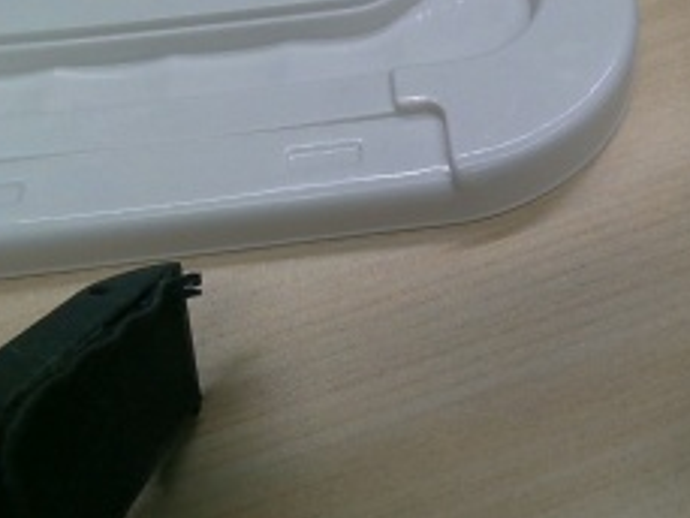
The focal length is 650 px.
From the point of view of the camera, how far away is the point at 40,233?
111 millimetres

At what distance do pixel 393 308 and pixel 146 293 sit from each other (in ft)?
0.13

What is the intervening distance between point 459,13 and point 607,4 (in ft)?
0.09

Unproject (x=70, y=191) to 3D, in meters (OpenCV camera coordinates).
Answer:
(-0.043, -0.011, 0.112)

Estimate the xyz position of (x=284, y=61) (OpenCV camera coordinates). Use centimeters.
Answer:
(-1.0, -3.6, 12.3)

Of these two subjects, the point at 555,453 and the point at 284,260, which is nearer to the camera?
the point at 555,453

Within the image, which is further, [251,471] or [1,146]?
[1,146]

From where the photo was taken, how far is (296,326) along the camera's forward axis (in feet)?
0.35

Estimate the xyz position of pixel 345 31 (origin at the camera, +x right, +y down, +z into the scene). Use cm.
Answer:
(0.0, -4.2, 12.2)

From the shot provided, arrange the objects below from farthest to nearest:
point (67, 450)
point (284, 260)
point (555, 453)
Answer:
1. point (284, 260)
2. point (555, 453)
3. point (67, 450)

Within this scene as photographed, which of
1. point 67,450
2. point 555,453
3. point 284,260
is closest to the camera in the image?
point 67,450

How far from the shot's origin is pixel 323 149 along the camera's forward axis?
0.354ft

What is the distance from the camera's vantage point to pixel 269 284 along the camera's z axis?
0.11 meters

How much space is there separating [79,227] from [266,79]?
0.133 ft

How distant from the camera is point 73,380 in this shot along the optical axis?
0.07 metres

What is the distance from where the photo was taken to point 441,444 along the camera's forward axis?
0.310ft

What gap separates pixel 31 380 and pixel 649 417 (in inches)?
3.10

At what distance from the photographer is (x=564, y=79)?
105mm

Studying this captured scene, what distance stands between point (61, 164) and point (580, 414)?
0.09 metres

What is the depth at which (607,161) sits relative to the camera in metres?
0.11

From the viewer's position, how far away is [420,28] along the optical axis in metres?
0.12

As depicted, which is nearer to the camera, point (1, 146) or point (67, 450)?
point (67, 450)

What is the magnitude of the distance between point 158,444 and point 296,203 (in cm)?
4.2
